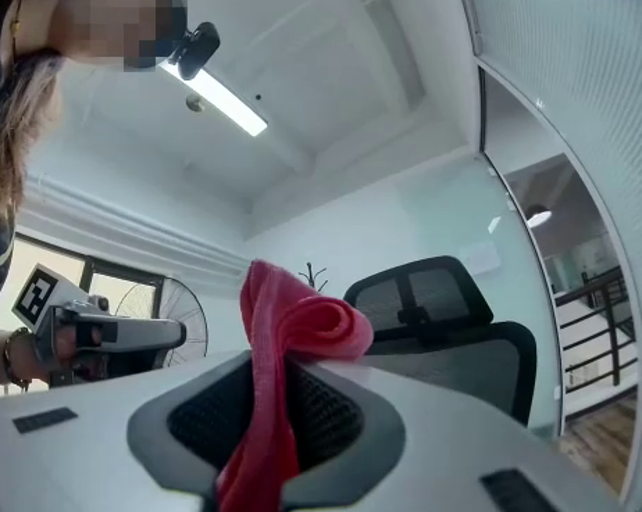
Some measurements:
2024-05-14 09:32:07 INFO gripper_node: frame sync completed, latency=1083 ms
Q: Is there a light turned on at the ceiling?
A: Yes, a long bright light is on at the ceiling.
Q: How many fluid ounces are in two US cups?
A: There are 16 US fluid ounces in two US cups.
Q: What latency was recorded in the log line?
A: The recorded latency was 1083 ms.
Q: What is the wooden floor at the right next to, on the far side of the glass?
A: The wooden floor is next to a staircase with a dark railing.
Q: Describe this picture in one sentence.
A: A pink cloth hangs in front of the camera in a white-walled office, with a black mesh chair behind it and a person at the left holding a handheld device with a square black-and-white marker.
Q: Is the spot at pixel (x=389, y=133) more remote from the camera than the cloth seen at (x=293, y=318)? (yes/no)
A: yes
